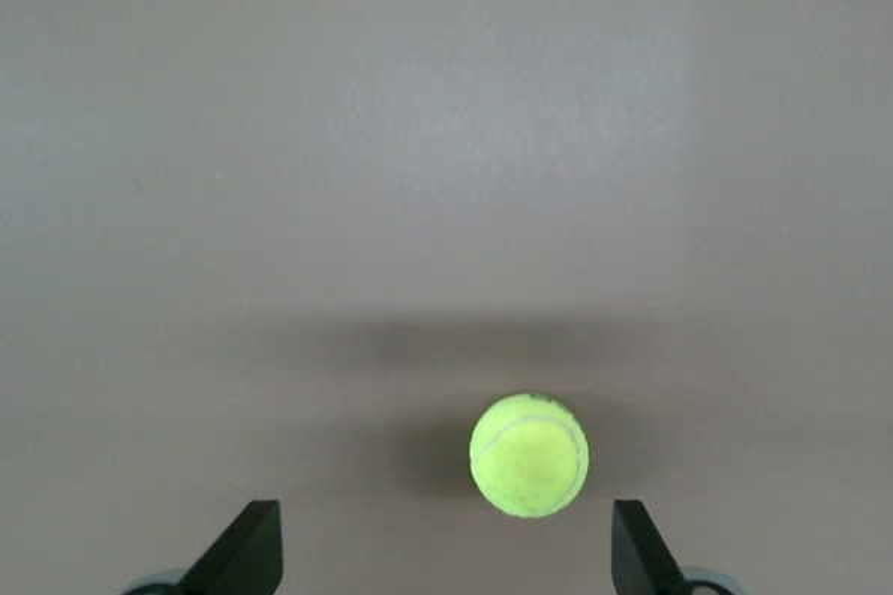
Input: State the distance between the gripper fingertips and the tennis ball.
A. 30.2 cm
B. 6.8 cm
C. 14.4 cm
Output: C
